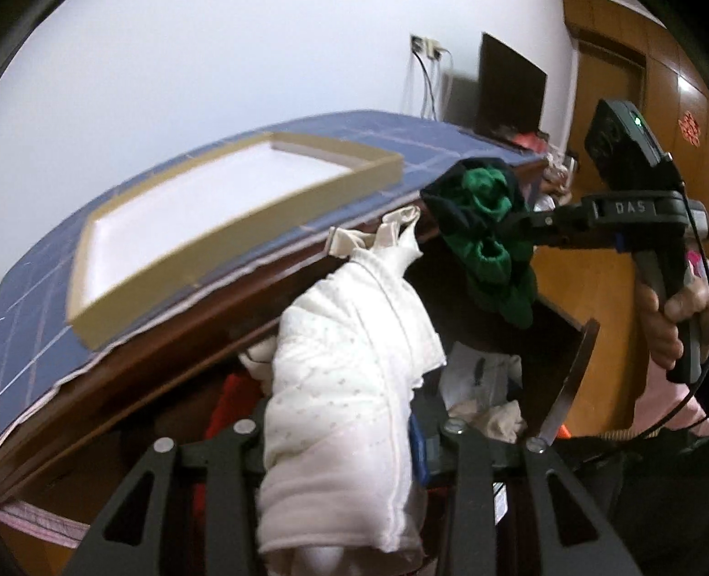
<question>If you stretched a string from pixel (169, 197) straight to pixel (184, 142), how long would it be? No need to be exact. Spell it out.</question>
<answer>thirty-four centimetres</answer>
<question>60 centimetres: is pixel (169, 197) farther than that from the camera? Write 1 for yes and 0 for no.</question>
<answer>0</answer>
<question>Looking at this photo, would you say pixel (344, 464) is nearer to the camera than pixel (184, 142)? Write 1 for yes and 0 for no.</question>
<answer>1</answer>
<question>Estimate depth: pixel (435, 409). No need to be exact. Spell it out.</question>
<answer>nine centimetres</answer>
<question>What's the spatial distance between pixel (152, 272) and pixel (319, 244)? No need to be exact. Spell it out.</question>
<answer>twelve centimetres</answer>
